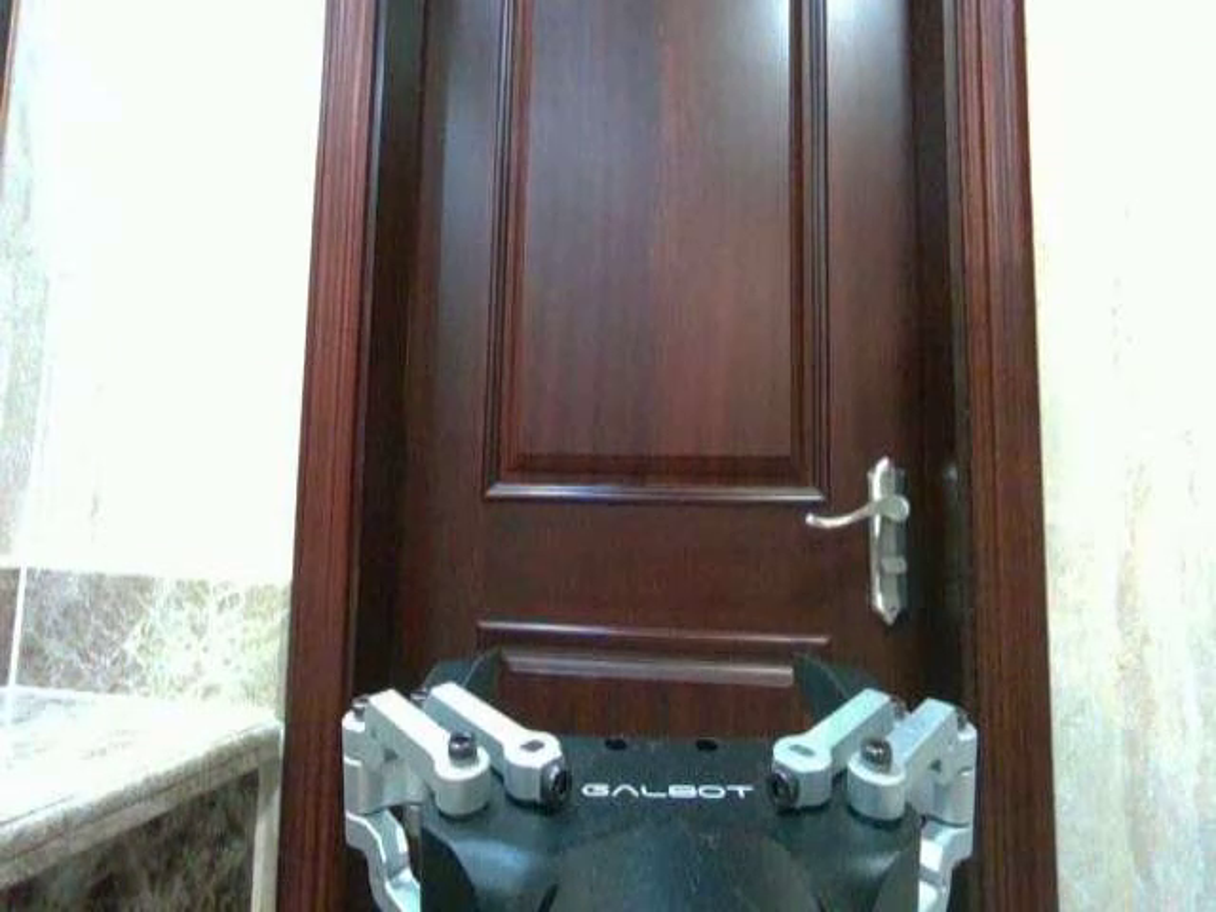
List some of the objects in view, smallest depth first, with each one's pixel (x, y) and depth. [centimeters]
silver door handle: [886, 513], 72.4 cm
brown wooden door: [664, 304], 82.0 cm

